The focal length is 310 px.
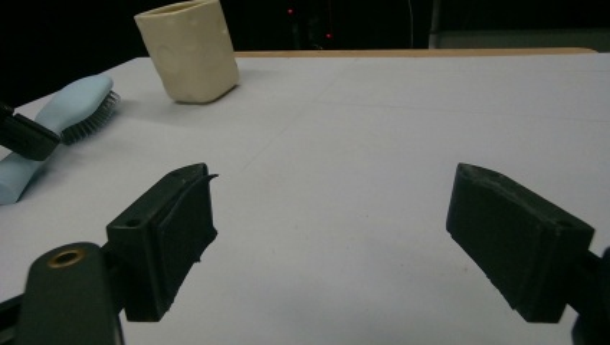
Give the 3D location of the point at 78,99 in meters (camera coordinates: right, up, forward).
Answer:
(-0.268, 0.086, 0.368)

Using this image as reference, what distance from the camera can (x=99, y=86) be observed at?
393mm

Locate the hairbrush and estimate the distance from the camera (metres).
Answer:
(78,101), 0.366 metres

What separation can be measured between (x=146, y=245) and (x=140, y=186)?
0.232 metres

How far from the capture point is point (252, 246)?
193mm

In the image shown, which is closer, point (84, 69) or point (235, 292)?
point (235, 292)

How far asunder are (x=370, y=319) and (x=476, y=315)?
0.156 feet

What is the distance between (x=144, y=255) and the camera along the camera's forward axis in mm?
63

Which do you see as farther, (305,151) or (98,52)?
(98,52)

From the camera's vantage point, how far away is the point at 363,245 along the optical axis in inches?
7.12

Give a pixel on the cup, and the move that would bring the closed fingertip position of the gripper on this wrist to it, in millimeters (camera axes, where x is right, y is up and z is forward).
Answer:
(192,49), offset (-135, 145, 239)

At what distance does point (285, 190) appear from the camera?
0.760ft

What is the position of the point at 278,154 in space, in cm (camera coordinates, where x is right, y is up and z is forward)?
(-2.3, 1.5, 27.3)

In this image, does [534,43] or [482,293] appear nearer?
[482,293]

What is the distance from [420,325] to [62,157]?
0.379 m

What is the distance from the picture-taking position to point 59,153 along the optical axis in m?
0.345

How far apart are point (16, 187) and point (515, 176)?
15.94 inches

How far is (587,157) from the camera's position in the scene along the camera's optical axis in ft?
0.688

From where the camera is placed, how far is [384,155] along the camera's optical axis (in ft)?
0.808
